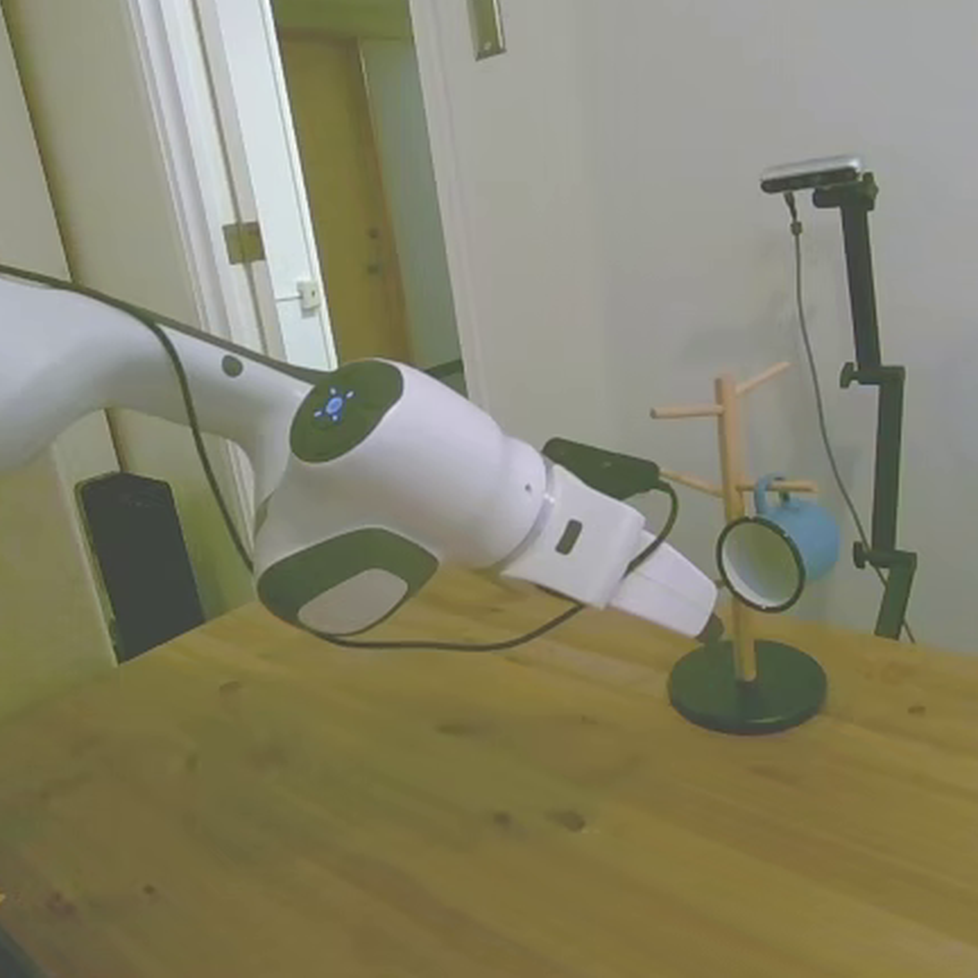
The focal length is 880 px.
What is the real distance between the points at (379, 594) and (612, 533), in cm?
13.8
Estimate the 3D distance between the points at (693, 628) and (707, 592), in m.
0.024
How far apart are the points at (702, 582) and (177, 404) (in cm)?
33.9
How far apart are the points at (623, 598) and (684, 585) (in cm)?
4.2
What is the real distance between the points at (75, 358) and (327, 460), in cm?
13.1
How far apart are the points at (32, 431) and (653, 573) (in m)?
0.335
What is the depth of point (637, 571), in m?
0.518
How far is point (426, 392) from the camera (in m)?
0.472
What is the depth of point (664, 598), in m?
0.523
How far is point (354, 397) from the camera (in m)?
0.464
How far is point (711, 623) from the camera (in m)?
0.634
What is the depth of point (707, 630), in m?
0.631
